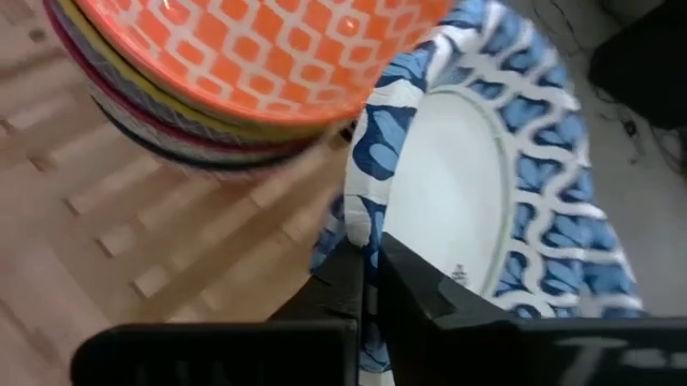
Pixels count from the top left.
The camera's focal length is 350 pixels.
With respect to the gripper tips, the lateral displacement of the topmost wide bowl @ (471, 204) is 4.6 cm right.
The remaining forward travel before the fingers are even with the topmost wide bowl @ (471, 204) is 4.8 cm.
